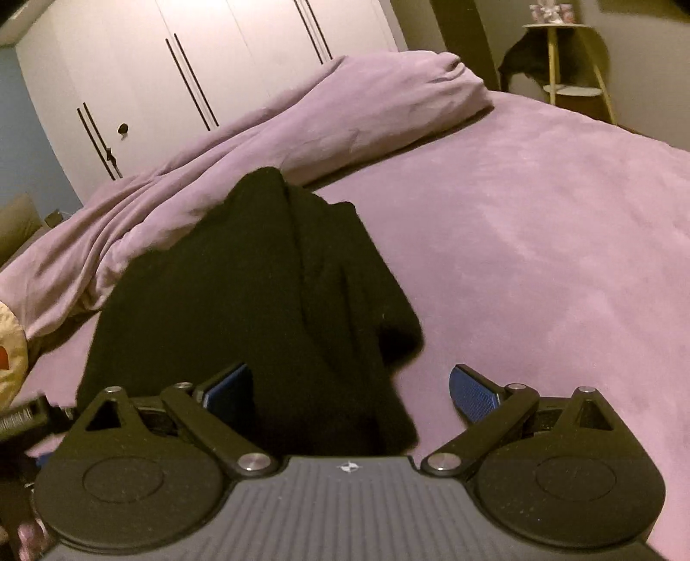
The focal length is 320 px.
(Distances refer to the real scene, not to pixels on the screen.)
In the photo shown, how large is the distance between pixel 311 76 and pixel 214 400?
883 millimetres

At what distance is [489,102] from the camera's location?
46.0cm

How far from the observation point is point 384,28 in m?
1.453

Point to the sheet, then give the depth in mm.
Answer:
(539, 259), 186 mm

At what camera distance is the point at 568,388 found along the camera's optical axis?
117 millimetres

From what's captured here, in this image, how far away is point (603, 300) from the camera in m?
0.144

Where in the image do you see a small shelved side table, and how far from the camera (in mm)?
(569, 61), 1231 mm

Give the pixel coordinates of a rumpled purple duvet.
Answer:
(323, 117)

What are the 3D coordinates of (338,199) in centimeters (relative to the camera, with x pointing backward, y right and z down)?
(-38.1, -1.3, -11.3)

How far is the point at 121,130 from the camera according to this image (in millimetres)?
1521

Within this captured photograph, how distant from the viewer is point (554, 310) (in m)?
0.153

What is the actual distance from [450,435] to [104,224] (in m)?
0.691

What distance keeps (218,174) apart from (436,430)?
1.559ft

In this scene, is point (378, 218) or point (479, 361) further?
point (378, 218)

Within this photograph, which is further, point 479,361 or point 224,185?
point 224,185

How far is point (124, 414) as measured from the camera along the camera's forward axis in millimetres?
64

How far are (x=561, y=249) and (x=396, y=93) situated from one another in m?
0.359

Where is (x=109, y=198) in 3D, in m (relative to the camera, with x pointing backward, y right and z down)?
(-0.539, -0.526, -0.205)

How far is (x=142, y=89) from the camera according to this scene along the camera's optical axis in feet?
4.607

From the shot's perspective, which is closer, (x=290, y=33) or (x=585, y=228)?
(x=585, y=228)
